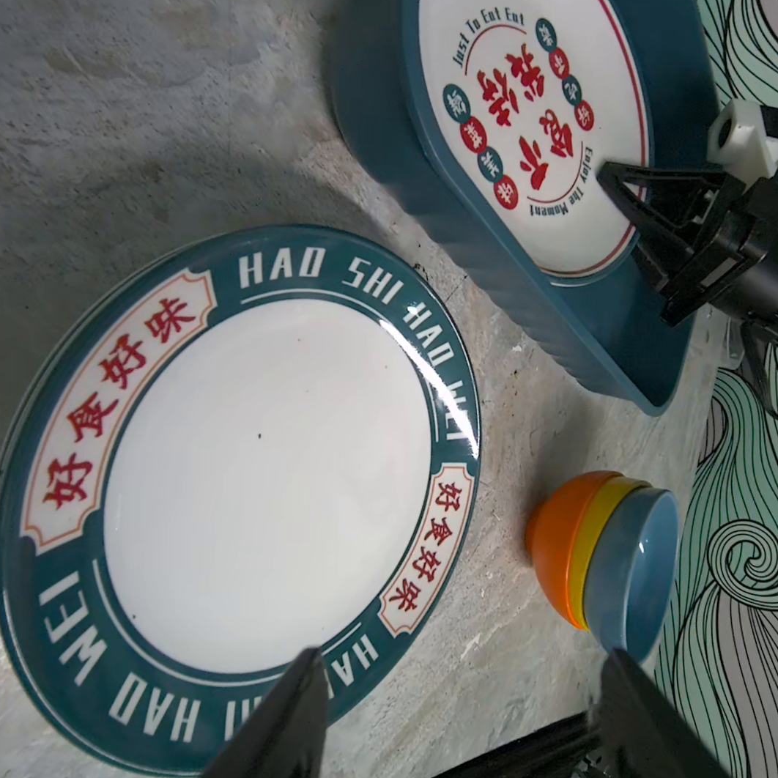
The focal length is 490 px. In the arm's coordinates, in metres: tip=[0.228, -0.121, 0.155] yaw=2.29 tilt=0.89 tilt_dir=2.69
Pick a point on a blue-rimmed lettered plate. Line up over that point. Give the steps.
Blue-rimmed lettered plate: at (258, 484)
Spot straight below the gripper: (179, 495)
Error right in the picture ~ 0.032 m
Error up in the picture ~ -0.005 m, ignoring height (the point only appears above the landing spot because of the viewpoint)
Picture right, in the arm's axes = (cos(yaw), sin(yaw)) = (cos(2.29), sin(2.29)) = (-0.659, 0.752)
Picture up, in the arm's axes = (-sin(yaw), cos(yaw)) = (-0.752, -0.659)
Move = error right * picture right + error up * picture up = 0.032 * (-0.659, 0.752) + (-0.005) * (-0.752, -0.659) = (-0.017, 0.027) m
Goal = tip + move = (0.228, -0.121) + (-0.017, 0.027) = (0.211, -0.094) m
Distance to move = sqrt((-0.017)**2 + 0.027**2) = 0.032 m
Lined up already (within 0.02 m)? 0.032 >= 0.02, so no
